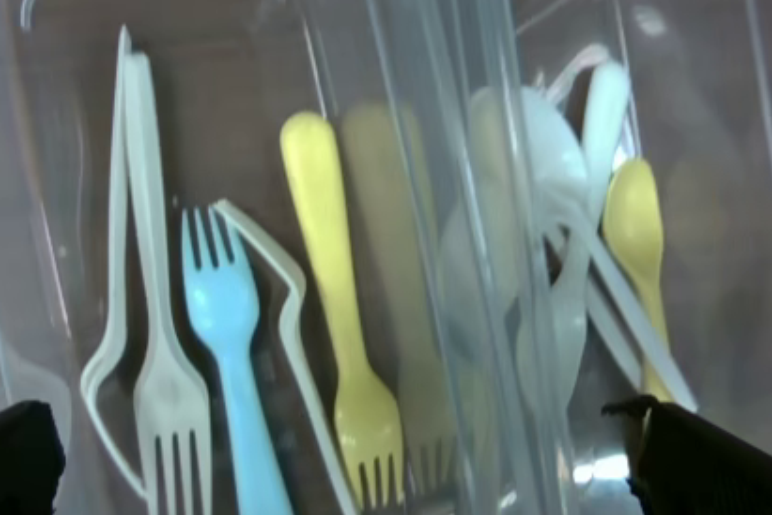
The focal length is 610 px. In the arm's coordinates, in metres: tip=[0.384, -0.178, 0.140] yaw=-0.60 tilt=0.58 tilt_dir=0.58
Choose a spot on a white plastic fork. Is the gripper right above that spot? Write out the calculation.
White plastic fork: at (169, 386)
Going straight down, the gripper lands at: (256, 330)
Gap right in the picture ≈ -0.031 m
Gap up in the picture ≈ -0.020 m
Picture right, in the arm's axes = (cos(yaw), sin(yaw)) = (cos(-0.60), sin(-0.60)) = (0.825, -0.565)
Picture up, in the arm's axes = (-sin(yaw), cos(yaw)) = (0.565, 0.825)
Move = gap right × picture right + gap up × picture up = -0.031 × (0.825, -0.565) + (-0.020) × (0.565, 0.825) = (-0.037, 0.001) m
New position = tip + move = (0.384, -0.178) + (-0.037, 0.001) = (0.347, -0.177) m
Distance to move = √((-0.037)² + 0.001²) = 0.037 m
Lined up (within 0.02 m)? 0.037 ≥ 0.02, so no
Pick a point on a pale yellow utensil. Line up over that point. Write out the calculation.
Pale yellow utensil: at (365, 405)
Going straight down, the gripper lands at: (256, 330)
Gap right in the picture ≈ 0.043 m
Gap up in the picture ≈ -0.030 m
Picture right, in the arm's axes = (cos(yaw), sin(yaw)) = (cos(-0.60), sin(-0.60)) = (0.825, -0.565)
Picture up, in the arm's axes = (-sin(yaw), cos(yaw)) = (0.565, 0.825)
Move = gap right × picture right + gap up × picture up = 0.043 × (0.825, -0.565) + (-0.030) × (0.565, 0.825) = (0.019, -0.049) m
New position = tip + move = (0.384, -0.178) + (0.019, -0.049) = (0.403, -0.227) m
Distance to move = √(0.019² + (-0.049)²) = 0.053 m
Already lined up (within 0.02 m)? 0.053 ≥ 0.02, so no
